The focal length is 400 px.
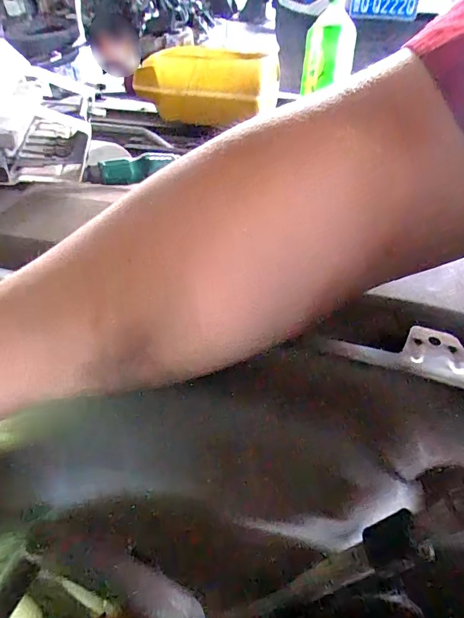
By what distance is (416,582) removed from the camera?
0.863 feet

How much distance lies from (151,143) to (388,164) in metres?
0.729

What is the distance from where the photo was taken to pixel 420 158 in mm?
170

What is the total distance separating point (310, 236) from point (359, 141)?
0.148 feet

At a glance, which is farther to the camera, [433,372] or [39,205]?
[39,205]

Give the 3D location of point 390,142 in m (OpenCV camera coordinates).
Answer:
(0.067, -0.071, 0.169)

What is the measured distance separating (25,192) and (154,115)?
0.585 metres

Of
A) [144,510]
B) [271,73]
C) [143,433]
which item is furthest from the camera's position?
[271,73]

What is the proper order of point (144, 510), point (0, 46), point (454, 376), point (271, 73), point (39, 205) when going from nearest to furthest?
point (454, 376) < point (144, 510) < point (39, 205) < point (0, 46) < point (271, 73)

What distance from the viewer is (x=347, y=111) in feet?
0.546

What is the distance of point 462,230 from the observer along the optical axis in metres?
0.185

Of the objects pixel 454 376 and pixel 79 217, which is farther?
pixel 79 217

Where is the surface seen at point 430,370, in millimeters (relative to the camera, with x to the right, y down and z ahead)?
(99, 31, 199)

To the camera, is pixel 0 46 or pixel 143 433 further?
pixel 0 46

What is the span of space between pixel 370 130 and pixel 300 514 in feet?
0.620

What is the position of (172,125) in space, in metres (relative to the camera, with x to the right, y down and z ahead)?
(-0.120, -0.369, 0.801)

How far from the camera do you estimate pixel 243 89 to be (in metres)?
0.740

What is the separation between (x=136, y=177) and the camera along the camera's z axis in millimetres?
402

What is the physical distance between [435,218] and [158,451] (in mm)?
185

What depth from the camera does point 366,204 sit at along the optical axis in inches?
6.69

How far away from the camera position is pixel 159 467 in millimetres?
224

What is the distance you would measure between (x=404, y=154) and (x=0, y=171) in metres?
0.319

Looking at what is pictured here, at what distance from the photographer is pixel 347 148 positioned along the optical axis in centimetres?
16.8
